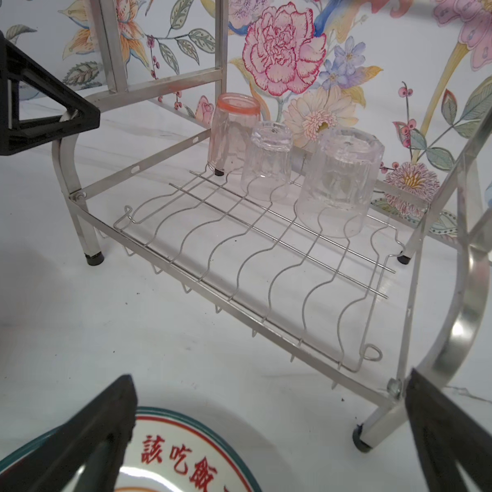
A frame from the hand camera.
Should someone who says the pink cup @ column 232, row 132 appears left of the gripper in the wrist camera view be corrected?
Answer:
No
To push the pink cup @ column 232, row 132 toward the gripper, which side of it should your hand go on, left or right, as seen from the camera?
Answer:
Left
